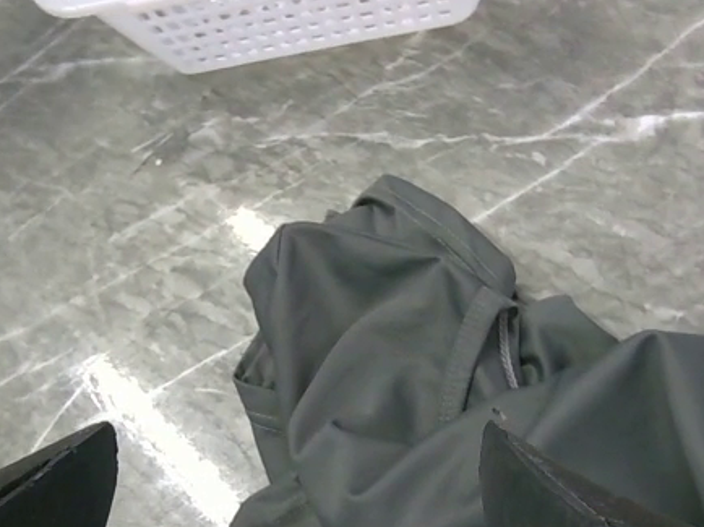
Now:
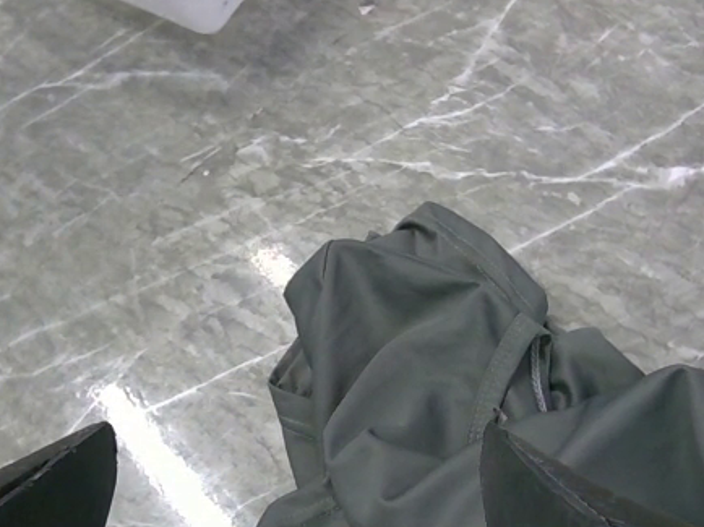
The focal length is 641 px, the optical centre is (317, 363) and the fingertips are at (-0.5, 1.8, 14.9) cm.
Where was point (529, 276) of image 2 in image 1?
[494, 245]
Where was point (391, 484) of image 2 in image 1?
[358, 476]
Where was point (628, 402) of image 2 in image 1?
[600, 374]
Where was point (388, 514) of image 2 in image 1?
[356, 509]
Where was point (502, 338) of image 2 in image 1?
[466, 313]
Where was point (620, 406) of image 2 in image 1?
[592, 378]
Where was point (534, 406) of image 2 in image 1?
[504, 382]
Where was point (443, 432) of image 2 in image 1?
[411, 417]
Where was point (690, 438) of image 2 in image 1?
[664, 408]
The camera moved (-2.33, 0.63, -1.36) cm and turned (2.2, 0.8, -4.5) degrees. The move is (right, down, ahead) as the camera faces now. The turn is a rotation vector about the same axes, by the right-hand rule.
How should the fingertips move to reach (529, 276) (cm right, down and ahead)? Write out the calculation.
Match in image 1: (494, 245)
Lens distortion: small
Without the rotation = (494, 245) rotated by (-2.2, -0.8, 4.5) degrees = (491, 284)
Shift in x = 491 - 529 = -38 px
Pixels from centre = 491 - 317 = 174 px
Depth = (focal length * move right - pixels from centre * move ahead) / shift = (641 * (-2.33) - 174 * (-1.36)) / (-38) = (-1493.53 - (-236.64)) / (-38) = -1256.89 / (-38) = 33.1 cm
Right of the camera = (x - centre x) * depth / focal length = (529 - 317) * 33.1 / 641 = 10.9 cm
Down from the camera = (y - centre y) * depth / focal length = (276 - 363) * 33.1 / 641 = -4.5 cm
From the fingertips = (right, down, depth) - fingertips = (10.9, -4.5, 33.1) - (-0.5, 1.8, 14.9) = (11.4, -6.3, 18.2) cm
Would closing now pinch that exact spot? no
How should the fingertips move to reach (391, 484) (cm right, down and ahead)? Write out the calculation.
Match in image 1: (358, 476)
Lens distortion: small
Without the rotation = (358, 476) rotated by (-2.2, -0.8, 4.5) degrees = (339, 504)
Shift in x = 339 - 391 = -52 px
Pixels from centre = 339 - 317 = 22 px
Depth = (focal length * move right - pixels from centre * move ahead) / shift = (641 * (-2.33) - 22 * (-1.36)) / (-52) = (-1493.53 - (-29.92)) / (-52) = -1463.61 / (-52) = 28.1 cm
Right of the camera = (x - centre x) * depth / focal length = (391 - 317) * 28.1 / 641 = 3.2 cm
Down from the camera = (y - centre y) * depth / focal length = (484 - 363) * 28.1 / 641 = 5.3 cm
From the fingertips = (right, down, depth) - fingertips = (3.2, 5.3, 28.1) - (-0.5, 1.8, 14.9) = (3.7, 3.5, 13.2) cm
Would closing now pinch that exact spot? no
